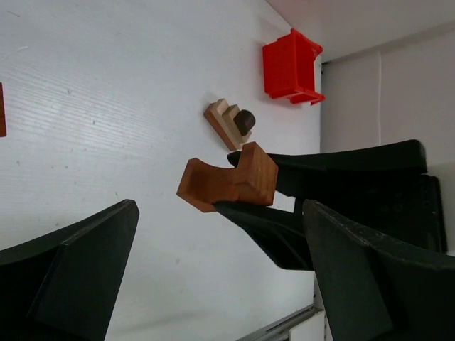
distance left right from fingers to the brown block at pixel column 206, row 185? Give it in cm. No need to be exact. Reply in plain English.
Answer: That's 1 centimetre to the left.
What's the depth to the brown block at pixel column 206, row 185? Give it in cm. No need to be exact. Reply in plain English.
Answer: 18 centimetres from the camera.
